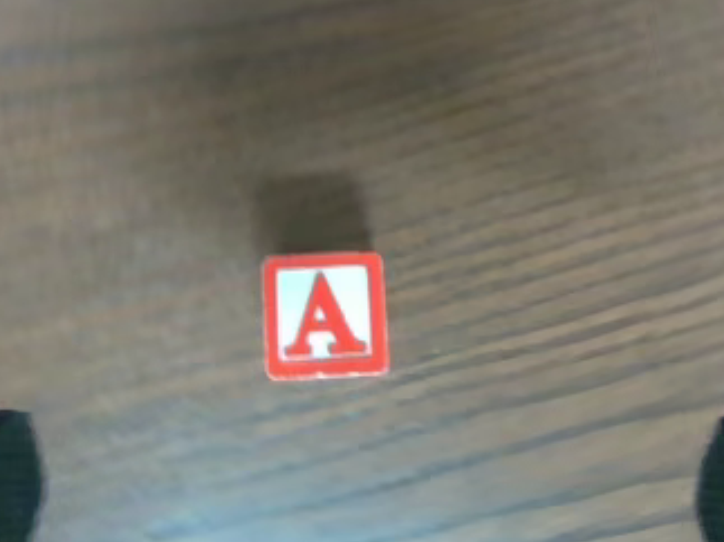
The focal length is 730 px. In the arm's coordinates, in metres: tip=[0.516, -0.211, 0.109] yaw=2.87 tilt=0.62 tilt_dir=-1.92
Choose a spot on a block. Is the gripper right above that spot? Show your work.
Block: at (326, 307)
Going straight down, the gripper lands at: (338, 376)
Error right in the picture ~ -0.004 m
Error up in the picture ~ 0.019 m
Picture right, in the arm's axes = (cos(yaw), sin(yaw)) = (cos(2.87), sin(2.87)) = (-0.963, 0.268)
Picture up, in the arm's axes = (-sin(yaw), cos(yaw)) = (-0.268, -0.963)
Move = error right * picture right + error up * picture up = -0.004 * (-0.963, 0.268) + 0.019 * (-0.268, -0.963) = (-0.001, -0.019) m
Target = tip + move = (0.516, -0.211) + (-0.001, -0.019) = (0.515, -0.230) m
Length of the move = sqrt((-0.001)**2 + (-0.019)**2) = 0.019 m
Lined up (within 0.02 m)? 0.019 < 0.02, so yes
